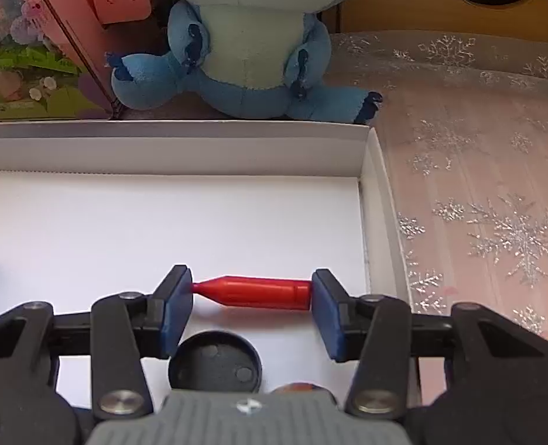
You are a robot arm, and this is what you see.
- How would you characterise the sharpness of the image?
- Somewhat soft, with limited fine detail
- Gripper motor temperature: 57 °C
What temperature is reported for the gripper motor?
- 57 °C
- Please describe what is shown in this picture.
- A dark robotic gripper holds a red, tapered object above a white tray containing a black round item, with a blue plush toy behind the tray and a snowflake-patterned covering to the right.
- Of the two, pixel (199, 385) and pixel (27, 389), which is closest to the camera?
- Pixel (27, 389)
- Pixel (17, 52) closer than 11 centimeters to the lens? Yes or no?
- No
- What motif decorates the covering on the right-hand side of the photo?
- Silvery snowflakes
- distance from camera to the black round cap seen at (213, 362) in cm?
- 15.2 centimeters
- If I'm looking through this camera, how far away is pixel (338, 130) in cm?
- 20.3 centimeters
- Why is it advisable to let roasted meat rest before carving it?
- Resting helps the meat retain its juices when it is cut.
